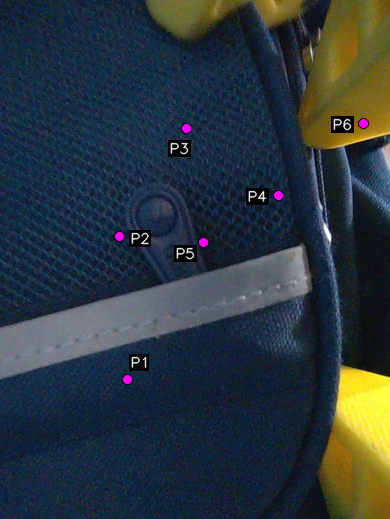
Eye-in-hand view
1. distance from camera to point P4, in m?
Roughly 0.074 metres.
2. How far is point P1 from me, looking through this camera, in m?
Roughly 0.069 metres.
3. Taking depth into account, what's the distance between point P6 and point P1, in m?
Roughly 0.083 metres.
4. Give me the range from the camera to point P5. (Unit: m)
Roughly 0.071 metres.
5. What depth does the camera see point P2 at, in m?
Roughly 0.069 metres.
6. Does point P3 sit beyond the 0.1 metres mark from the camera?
No.
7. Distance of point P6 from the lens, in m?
Roughly 0.078 metres.
